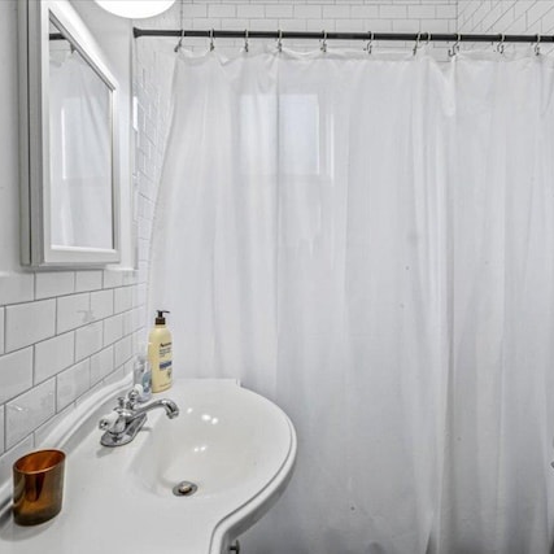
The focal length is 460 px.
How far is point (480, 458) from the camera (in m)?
1.205
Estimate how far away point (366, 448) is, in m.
1.199
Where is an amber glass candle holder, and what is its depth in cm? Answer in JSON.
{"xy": [38, 487], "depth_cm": 59.6}
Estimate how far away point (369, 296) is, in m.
1.198
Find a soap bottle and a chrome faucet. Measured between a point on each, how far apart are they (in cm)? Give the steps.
Soap bottle: pixel (161, 353), depth ≈ 108.9 cm
Chrome faucet: pixel (131, 418), depth ≈ 84.0 cm
Offset across the image ≈ 7.8 cm
Depth offset = 108.9 − 84.0 = 24.9 cm
Distance = √(offset across the image² + depth offset²) = √(7.8² + 24.9²) = 26.1 cm
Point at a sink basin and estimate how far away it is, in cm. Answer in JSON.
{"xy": [214, 446], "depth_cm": 98.2}
